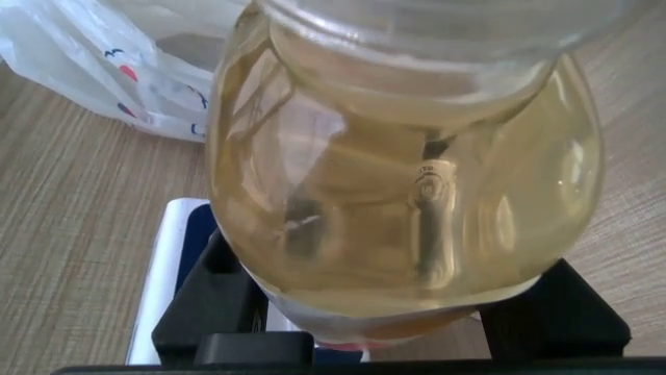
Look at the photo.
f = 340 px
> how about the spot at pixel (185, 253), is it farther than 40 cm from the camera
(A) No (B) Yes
(A)
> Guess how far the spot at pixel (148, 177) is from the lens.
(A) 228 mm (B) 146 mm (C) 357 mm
(A)
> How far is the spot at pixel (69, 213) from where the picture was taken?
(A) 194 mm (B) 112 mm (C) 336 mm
(A)
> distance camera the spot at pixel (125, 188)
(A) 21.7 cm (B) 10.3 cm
(A)
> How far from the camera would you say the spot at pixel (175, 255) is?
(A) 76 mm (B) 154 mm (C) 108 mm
(B)
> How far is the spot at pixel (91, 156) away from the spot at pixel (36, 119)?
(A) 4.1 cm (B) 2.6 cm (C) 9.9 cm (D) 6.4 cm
(A)
